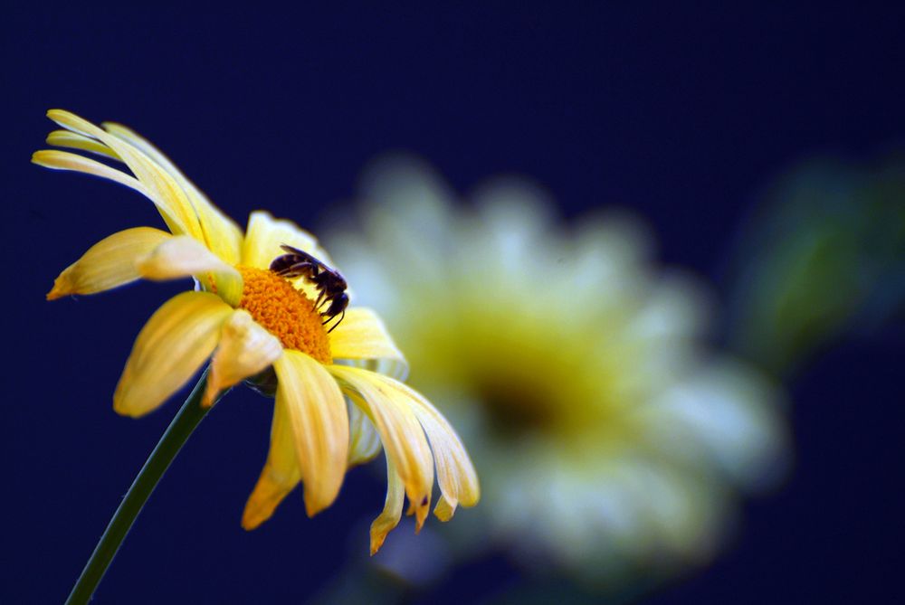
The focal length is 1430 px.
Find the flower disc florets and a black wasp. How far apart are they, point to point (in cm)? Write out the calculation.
Flower disc florets: at (284, 313), depth ≈ 13.3 cm
Black wasp: at (317, 278), depth ≈ 13.9 cm
Difference in the image plane ≈ 0.4 cm
Depth difference = 13.9 - 13.3 = 0.6 cm
Distance = sqrt(difference in the image plane^2 + depth difference^2) = sqrt(0.4^2 + 0.6^2) = 0.7 cm
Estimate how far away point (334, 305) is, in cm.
14.2
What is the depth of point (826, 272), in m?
0.174
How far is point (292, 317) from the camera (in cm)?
13.3
